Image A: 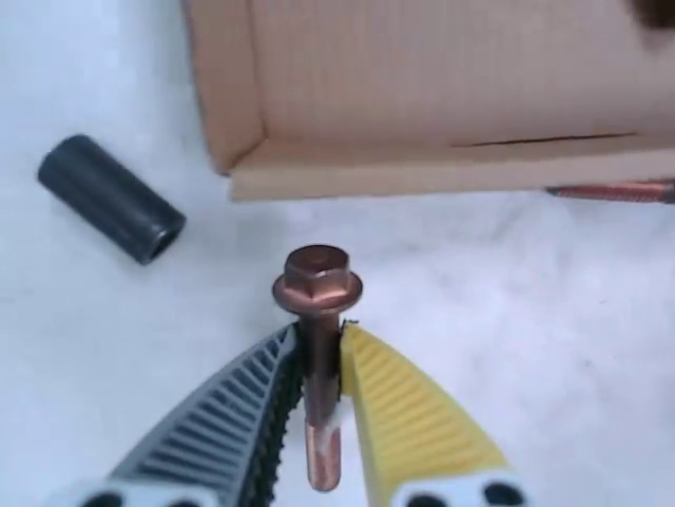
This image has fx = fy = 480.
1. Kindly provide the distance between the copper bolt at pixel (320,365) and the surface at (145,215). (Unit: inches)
approx. 2.5 inches
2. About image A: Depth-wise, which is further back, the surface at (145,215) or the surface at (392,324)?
the surface at (392,324)
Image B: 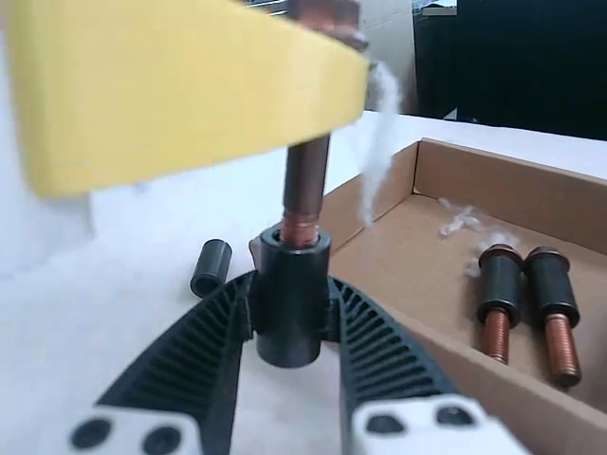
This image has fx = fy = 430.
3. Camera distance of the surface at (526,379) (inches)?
approx. 5.1 inches
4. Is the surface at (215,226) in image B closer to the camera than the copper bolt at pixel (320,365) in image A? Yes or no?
no
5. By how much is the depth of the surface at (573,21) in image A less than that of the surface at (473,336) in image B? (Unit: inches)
2.3 inches
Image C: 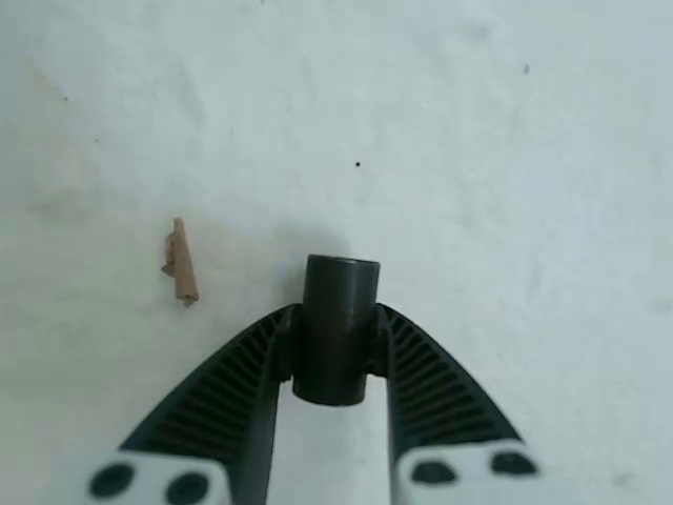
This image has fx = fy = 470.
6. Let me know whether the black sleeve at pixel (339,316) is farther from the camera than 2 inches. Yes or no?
yes
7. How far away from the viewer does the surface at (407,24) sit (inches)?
approx. 4.7 inches
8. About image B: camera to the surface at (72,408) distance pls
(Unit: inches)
approx. 7.1 inches
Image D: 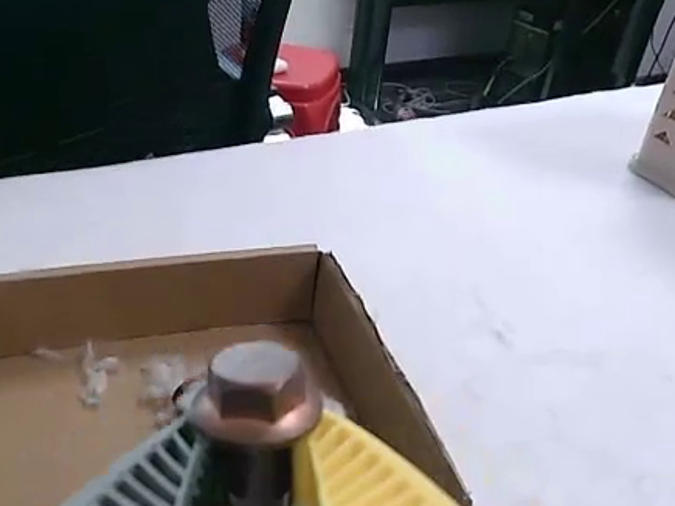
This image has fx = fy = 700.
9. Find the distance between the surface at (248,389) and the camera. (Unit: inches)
approx. 4.3 inches
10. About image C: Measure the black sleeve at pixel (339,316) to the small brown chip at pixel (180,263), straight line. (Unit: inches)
approx. 1.7 inches
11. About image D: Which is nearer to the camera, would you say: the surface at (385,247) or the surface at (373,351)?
the surface at (373,351)
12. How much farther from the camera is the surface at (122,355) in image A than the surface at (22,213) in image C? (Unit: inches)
1.9 inches
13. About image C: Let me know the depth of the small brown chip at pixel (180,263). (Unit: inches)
approx. 4.8 inches
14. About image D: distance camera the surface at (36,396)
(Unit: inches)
approx. 11.4 inches
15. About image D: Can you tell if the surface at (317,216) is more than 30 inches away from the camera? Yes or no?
no
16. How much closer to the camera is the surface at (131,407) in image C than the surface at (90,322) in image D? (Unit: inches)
7.3 inches
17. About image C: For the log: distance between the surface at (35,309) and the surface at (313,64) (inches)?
approx. 3.7 inches
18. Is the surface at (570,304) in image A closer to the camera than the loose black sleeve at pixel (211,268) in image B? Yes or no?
yes
